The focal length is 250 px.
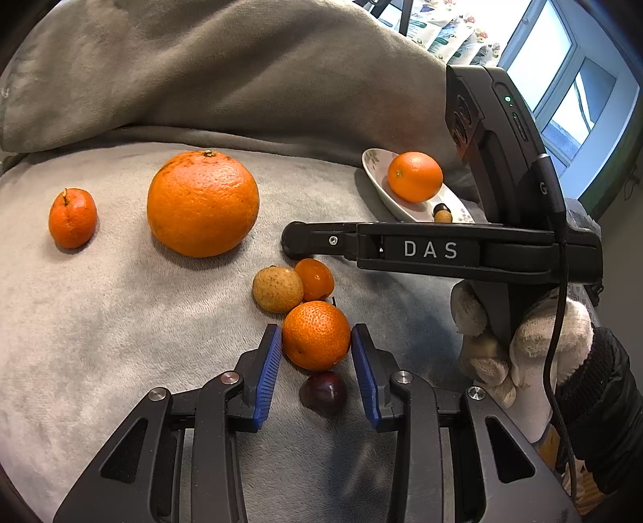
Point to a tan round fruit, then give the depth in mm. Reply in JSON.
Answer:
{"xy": [276, 289], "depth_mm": 131}

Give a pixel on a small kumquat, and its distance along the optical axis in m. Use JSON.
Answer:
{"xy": [316, 279], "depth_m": 0.148}

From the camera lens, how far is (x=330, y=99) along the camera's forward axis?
0.219 meters

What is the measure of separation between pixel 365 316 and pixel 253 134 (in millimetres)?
224

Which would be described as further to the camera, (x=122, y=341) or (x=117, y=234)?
(x=117, y=234)

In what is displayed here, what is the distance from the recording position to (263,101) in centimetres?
20.5

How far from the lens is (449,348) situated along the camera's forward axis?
0.173 meters

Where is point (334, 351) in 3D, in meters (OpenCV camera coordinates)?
(0.009, 0.040, 0.113)

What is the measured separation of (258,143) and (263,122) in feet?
0.081

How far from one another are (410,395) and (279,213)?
0.540 ft

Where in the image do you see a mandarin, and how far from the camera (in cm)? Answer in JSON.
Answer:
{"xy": [316, 336], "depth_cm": 11.2}

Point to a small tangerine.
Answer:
(72, 217)

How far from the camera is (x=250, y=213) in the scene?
0.138 m

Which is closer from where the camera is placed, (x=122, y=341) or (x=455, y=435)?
(x=455, y=435)

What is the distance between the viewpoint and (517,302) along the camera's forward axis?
0.277ft

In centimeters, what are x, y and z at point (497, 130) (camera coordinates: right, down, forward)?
(7.5, -5.7, 7.0)

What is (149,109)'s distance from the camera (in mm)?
164

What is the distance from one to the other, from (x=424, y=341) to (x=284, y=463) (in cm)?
13.0

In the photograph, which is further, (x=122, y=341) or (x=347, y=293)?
(x=347, y=293)

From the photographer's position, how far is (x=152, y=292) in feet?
0.387

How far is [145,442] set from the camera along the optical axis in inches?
1.72
